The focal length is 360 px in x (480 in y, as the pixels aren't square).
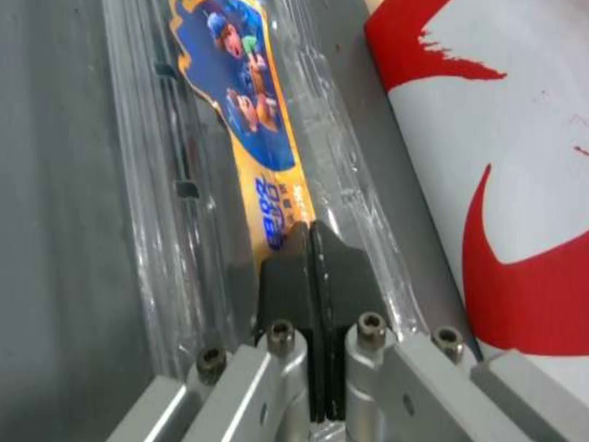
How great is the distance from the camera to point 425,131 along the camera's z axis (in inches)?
11.85

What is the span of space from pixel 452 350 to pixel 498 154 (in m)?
0.201

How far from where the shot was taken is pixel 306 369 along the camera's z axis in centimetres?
9.7

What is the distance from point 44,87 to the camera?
113 millimetres

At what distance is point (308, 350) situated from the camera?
102 millimetres

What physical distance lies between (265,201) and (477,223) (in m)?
0.184

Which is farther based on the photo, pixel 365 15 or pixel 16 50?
pixel 365 15

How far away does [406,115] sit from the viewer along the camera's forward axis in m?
0.318

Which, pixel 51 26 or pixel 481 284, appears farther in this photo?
pixel 481 284

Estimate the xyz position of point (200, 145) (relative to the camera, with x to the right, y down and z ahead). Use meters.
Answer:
(-0.041, -0.024, 0.152)

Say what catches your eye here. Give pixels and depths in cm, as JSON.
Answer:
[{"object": "bag", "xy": [528, 170], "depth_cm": 23.9}]

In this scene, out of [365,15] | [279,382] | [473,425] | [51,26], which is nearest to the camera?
[473,425]

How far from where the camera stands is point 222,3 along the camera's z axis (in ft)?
0.578

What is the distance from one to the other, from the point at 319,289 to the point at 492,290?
0.191 metres

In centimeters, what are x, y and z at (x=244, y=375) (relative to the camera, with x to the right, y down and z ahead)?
(-1.2, 2.7, 8.1)

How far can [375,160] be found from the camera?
26.0 centimetres

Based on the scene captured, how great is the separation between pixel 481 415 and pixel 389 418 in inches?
1.02

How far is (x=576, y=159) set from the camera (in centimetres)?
22.0
